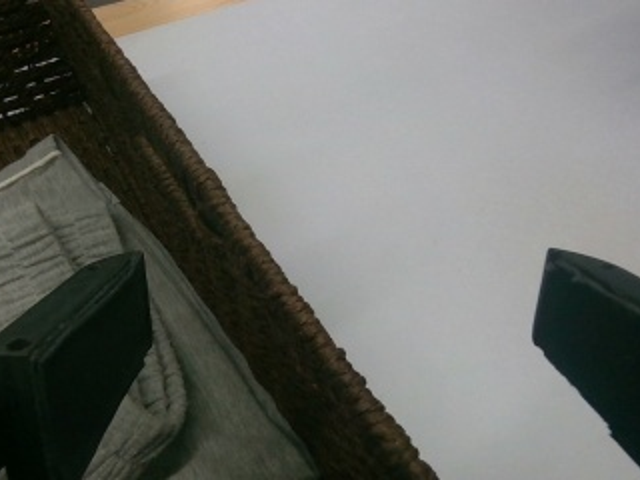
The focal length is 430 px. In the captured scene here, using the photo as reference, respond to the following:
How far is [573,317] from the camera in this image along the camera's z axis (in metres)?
0.083

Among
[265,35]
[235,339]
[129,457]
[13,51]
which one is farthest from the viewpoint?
[265,35]

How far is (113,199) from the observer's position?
25.3 cm

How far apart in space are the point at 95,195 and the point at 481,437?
243mm

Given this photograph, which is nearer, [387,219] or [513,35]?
[387,219]

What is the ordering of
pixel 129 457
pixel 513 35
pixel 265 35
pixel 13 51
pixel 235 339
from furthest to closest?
pixel 513 35, pixel 265 35, pixel 13 51, pixel 235 339, pixel 129 457

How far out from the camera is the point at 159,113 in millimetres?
148

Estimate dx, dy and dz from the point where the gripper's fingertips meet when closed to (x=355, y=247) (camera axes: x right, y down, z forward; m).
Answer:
(0.015, -0.002, 0.155)

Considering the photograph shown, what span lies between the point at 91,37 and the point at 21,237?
9.8 cm

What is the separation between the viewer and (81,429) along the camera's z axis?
6.6 cm

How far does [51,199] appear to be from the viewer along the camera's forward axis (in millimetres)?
240

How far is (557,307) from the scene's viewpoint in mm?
86

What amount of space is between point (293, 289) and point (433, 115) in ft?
0.898

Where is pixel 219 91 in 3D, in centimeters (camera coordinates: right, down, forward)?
(-8.1, -11.9, 34.2)

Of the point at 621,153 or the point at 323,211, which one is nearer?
the point at 323,211

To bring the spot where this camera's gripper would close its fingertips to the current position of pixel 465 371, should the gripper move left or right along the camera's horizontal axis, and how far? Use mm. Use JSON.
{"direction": "right", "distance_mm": 70}

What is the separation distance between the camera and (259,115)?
1.080ft

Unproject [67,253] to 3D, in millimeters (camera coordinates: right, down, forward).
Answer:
(-126, 6, 209)

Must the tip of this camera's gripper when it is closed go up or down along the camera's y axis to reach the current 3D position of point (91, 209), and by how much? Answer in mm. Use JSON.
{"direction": "up", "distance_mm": 23}

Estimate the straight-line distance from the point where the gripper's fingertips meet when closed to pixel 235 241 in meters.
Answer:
0.034

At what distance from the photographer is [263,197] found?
0.284 meters

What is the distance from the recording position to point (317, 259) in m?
0.261

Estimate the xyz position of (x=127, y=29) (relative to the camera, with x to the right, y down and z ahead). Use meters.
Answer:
(-0.189, -0.207, 0.413)

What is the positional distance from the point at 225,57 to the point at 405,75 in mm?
155

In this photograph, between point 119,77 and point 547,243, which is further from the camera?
point 547,243

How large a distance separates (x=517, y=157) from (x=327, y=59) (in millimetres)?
177

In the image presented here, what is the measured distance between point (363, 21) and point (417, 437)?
36.9cm
